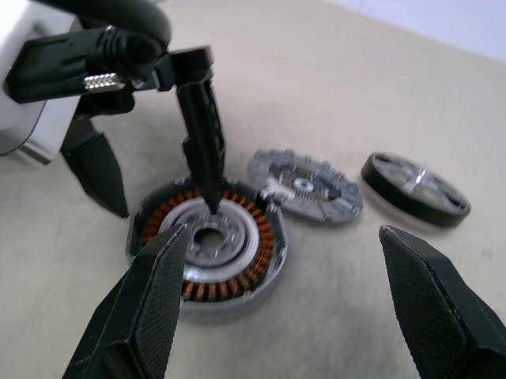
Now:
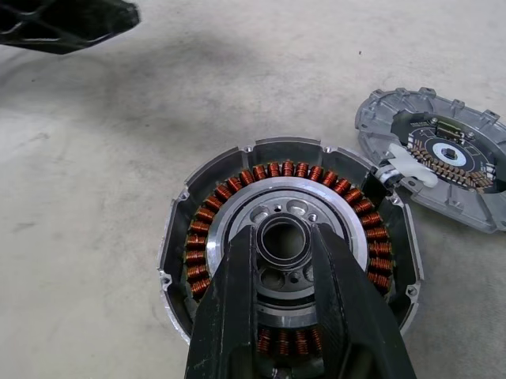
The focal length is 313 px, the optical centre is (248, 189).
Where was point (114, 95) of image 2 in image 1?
hidden
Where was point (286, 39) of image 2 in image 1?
hidden
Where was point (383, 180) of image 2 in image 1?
[264, 197]
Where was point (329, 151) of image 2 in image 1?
[233, 183]
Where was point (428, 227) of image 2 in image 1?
[296, 227]
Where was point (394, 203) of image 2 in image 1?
[272, 209]
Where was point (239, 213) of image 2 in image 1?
[179, 219]
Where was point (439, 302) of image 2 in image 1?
[303, 266]
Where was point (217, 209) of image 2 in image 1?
[164, 218]
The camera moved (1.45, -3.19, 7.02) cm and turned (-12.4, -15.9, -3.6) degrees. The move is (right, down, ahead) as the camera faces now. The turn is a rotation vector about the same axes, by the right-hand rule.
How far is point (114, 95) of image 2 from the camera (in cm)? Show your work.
Same point in image 1: hidden, so can't triangulate
Depth by eye ≈ 19.7 cm
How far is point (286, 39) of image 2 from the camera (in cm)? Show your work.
Same point in image 1: hidden, so can't triangulate
Depth by eye ≈ 21.9 cm
